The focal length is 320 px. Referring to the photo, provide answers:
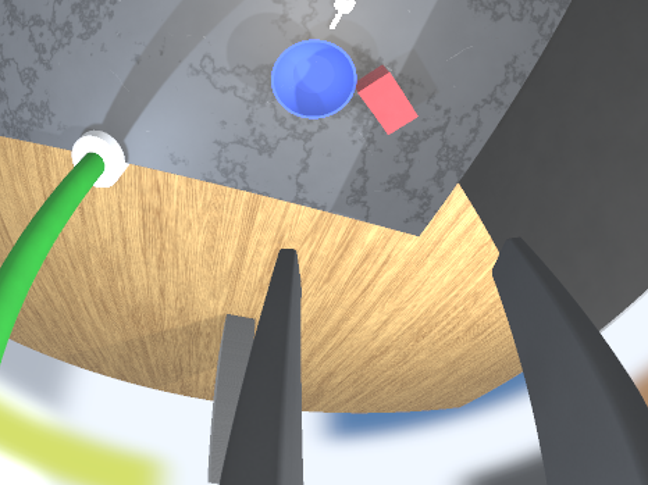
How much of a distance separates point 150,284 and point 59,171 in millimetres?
1002

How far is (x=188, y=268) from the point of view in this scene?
6.160ft

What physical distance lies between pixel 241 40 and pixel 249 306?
205.7 cm

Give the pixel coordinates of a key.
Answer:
(342,7)

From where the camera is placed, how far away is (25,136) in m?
0.328

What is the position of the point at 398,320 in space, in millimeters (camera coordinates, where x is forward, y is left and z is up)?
(2428, -593, -625)

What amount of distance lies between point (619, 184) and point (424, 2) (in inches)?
17.15

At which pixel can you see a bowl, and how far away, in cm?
(313, 78), 33.1 cm

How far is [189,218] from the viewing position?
159.4cm

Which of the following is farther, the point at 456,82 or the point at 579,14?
the point at 579,14

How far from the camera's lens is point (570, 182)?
0.467 m

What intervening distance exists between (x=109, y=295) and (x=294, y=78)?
2.486 metres

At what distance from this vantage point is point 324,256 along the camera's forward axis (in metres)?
1.847

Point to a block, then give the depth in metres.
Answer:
(385,99), 0.319 metres

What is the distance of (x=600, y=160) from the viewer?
402 millimetres

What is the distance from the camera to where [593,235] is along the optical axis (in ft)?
1.336

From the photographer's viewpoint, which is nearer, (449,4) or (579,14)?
(449,4)

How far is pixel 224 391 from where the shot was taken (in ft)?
6.005

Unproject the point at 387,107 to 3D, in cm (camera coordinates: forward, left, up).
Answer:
(32.6, -7.0, 15.1)
